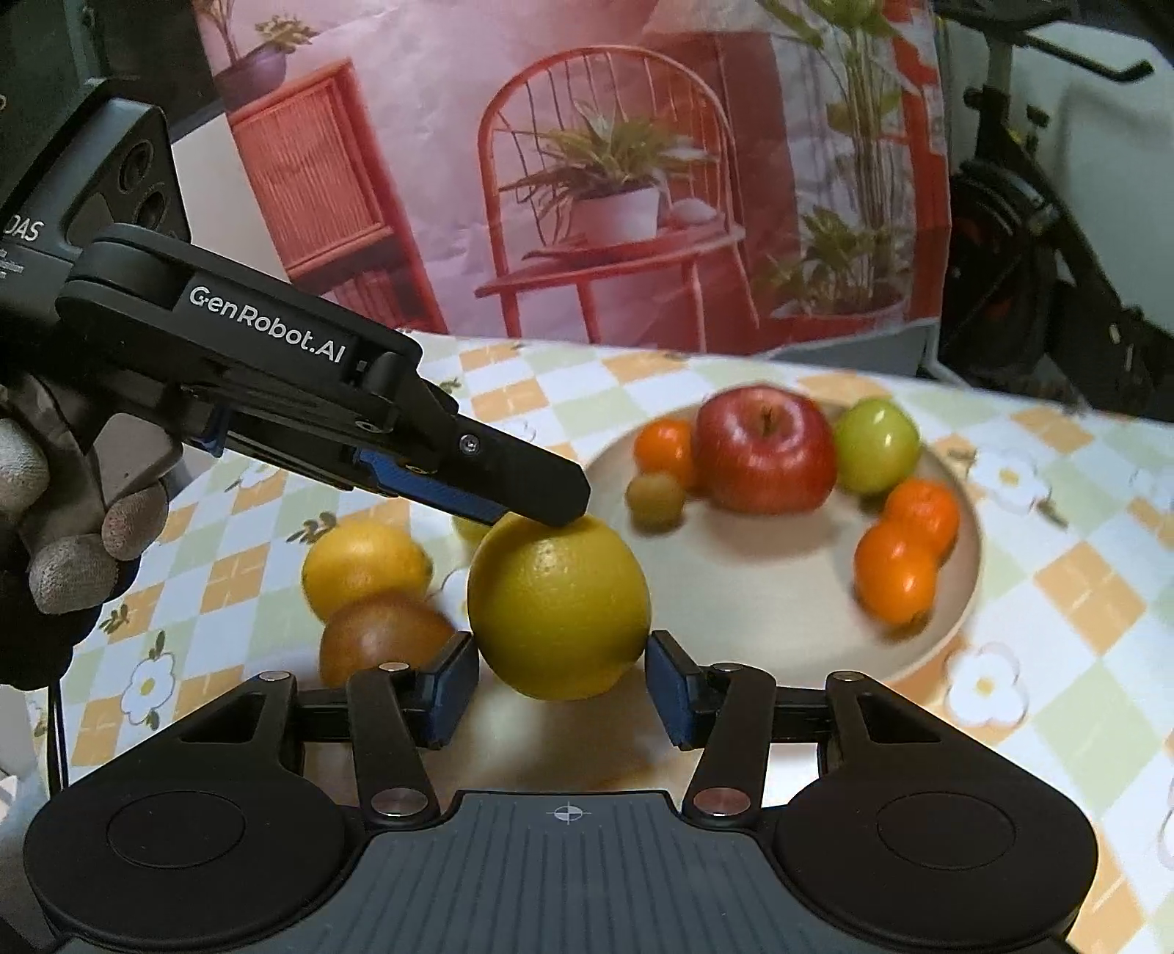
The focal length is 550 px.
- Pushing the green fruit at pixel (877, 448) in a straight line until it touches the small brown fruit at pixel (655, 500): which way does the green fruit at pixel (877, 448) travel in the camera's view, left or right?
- Left.
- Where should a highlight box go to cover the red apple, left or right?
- Right.
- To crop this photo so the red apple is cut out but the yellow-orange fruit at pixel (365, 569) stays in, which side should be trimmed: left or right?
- Right.
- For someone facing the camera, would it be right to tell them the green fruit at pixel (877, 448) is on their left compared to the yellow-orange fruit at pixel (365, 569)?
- Yes.
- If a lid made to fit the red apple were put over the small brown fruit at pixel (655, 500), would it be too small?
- No.
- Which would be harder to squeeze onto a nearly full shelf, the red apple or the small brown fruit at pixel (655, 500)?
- The red apple.
